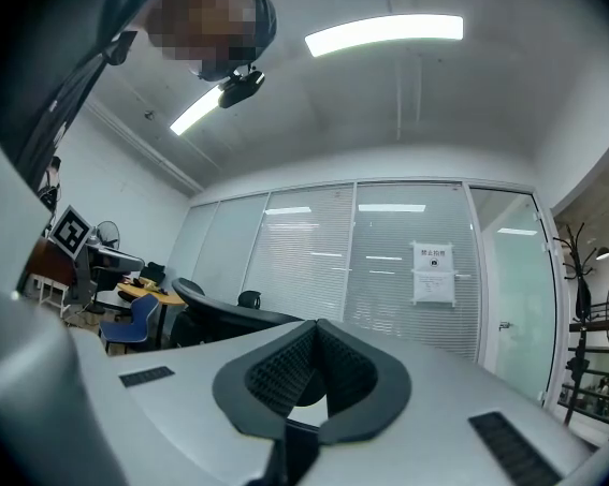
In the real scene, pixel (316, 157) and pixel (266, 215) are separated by 3.0 feet, point to point.
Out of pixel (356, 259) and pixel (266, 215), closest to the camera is pixel (356, 259).
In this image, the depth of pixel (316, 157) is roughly 6.0 feet.
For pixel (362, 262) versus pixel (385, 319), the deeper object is pixel (362, 262).
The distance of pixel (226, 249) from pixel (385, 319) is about 5.9 feet.
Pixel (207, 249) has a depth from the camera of 6.7 feet.
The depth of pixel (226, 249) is 6.1 feet.
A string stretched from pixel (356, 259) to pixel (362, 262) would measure 0.2 feet.
